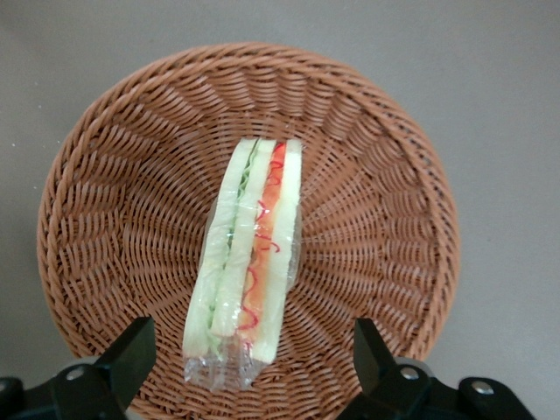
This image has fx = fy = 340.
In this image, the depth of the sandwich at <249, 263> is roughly 7.4 in.
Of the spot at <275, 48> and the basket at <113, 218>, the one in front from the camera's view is the spot at <275, 48>.
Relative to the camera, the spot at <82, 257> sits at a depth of 10.0 in.
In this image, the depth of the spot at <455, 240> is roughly 9.1 in.
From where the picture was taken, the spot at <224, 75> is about 8.8 in away.
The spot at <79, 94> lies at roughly 10.5 in from the camera.
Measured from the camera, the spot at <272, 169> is 8.8 in away.
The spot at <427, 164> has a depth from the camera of 8.8 in.
